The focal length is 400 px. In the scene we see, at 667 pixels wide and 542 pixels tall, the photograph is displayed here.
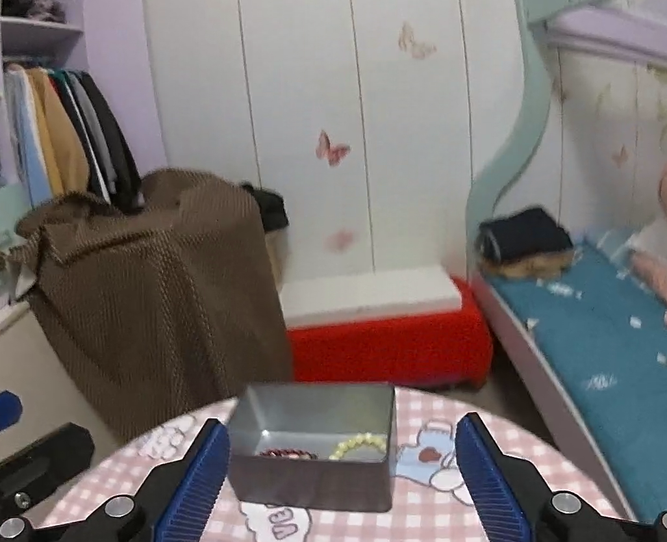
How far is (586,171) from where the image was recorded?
1.42 m

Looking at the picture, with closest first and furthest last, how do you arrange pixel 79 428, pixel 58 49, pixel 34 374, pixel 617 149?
pixel 79 428 → pixel 34 374 → pixel 58 49 → pixel 617 149

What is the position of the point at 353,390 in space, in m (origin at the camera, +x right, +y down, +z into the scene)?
(0.018, 0.109, 0.358)

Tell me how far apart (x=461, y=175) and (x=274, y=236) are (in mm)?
766

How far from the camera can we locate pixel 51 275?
81.0 cm

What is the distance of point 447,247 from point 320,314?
0.61 metres

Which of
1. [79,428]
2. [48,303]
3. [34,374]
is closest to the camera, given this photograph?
[79,428]

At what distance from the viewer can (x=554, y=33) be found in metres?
1.19

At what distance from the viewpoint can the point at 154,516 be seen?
0.07 meters

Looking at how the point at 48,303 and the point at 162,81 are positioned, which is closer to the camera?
the point at 48,303

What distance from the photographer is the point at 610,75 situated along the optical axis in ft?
4.10

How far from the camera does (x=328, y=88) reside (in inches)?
53.99

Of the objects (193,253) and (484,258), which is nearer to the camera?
(193,253)

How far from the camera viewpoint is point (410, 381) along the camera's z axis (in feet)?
4.54

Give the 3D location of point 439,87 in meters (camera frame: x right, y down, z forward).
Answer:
(0.384, -0.693, 1.354)

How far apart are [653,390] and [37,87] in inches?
72.80

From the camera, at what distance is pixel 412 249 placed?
159.1 centimetres

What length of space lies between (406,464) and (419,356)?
1.04 metres

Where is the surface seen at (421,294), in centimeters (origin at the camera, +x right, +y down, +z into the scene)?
(30.4, 7.8, 136.6)

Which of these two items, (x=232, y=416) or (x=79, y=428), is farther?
(x=232, y=416)

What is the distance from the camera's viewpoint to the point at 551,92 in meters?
1.32

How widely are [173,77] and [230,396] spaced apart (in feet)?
3.97

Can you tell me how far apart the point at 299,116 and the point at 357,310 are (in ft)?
2.43
